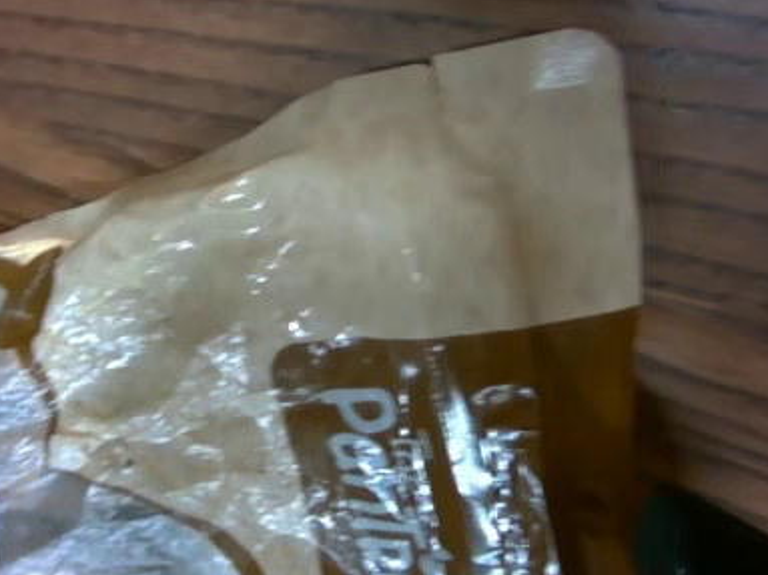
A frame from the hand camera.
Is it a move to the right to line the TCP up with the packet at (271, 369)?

no

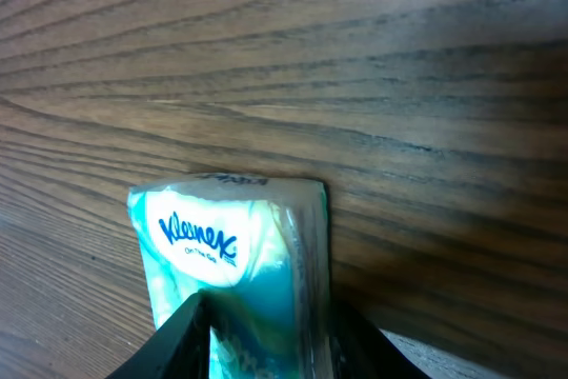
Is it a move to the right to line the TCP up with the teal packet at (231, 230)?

no

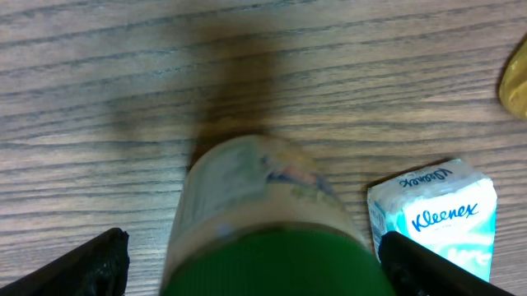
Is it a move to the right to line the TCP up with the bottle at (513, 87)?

yes

